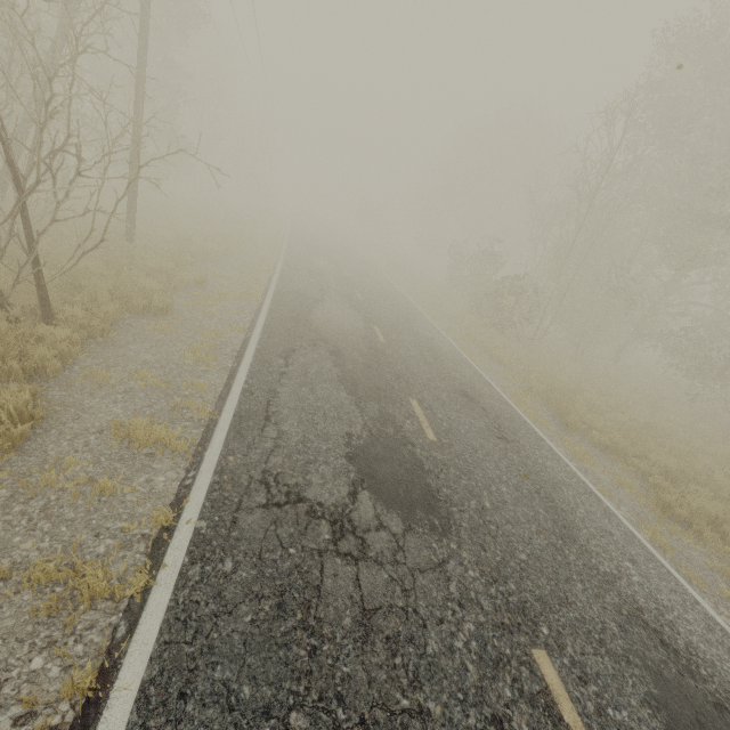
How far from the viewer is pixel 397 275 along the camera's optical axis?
29.6 m

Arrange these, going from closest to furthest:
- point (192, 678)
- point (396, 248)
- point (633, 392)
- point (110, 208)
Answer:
point (192, 678)
point (110, 208)
point (633, 392)
point (396, 248)

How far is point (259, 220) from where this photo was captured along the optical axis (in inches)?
1158

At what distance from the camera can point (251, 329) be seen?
921 centimetres

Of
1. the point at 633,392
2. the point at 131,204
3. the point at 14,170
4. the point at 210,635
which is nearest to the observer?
the point at 210,635

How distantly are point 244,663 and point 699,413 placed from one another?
22895 millimetres

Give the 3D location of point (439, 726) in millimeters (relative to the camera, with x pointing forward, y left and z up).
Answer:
(2854, -584, -2822)

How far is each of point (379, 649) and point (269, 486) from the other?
2134mm

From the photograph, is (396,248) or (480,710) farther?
(396,248)

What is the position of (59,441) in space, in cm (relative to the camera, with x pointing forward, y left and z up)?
(441, 369, -93)

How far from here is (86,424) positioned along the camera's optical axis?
4.79 m

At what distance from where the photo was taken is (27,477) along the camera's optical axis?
3875 mm

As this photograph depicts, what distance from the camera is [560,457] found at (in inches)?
324

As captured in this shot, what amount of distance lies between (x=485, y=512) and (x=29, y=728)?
4976 millimetres

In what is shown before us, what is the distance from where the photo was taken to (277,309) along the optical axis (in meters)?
11.1

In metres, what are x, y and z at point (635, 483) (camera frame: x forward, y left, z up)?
(8.31, -6.17, -2.69)

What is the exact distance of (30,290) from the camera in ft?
22.5

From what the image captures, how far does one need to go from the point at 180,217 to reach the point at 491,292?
17.1 m

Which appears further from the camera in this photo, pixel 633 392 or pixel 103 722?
pixel 633 392

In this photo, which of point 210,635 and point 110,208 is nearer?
point 210,635

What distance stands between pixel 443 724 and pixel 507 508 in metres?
3.29

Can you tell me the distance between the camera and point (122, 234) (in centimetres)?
1286
